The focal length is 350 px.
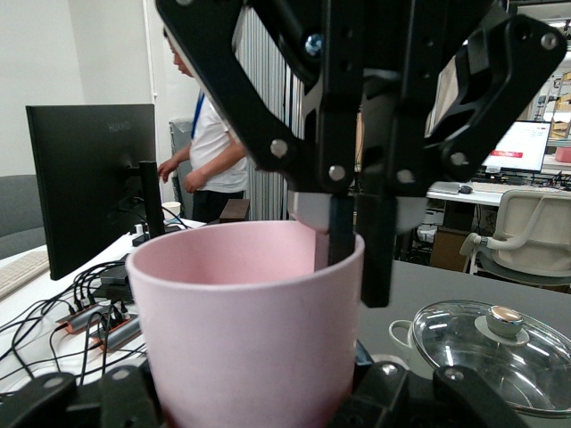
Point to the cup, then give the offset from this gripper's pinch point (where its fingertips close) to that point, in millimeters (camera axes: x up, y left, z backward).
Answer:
(250,330), offset (37, -2, 86)

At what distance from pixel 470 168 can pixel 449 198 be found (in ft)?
6.602

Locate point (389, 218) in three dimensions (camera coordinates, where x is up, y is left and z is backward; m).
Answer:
(0.000, -0.035, -0.121)

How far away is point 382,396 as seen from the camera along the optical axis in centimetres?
9.3

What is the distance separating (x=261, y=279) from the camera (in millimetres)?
140

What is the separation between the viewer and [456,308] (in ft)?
1.855

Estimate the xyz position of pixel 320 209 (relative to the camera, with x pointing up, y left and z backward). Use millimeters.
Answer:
(3, -10, -110)

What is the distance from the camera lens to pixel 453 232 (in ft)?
8.110

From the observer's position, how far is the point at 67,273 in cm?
67.2

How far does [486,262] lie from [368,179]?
2.020 meters

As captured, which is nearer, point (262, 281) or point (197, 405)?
point (197, 405)

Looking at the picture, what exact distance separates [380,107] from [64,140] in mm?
685

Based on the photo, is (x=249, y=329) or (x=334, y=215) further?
(x=334, y=215)

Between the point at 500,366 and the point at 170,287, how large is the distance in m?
0.514

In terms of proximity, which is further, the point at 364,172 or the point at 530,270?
the point at 530,270

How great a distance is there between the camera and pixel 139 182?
0.942m

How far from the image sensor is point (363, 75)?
10.9 centimetres

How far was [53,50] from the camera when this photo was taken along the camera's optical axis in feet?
6.798
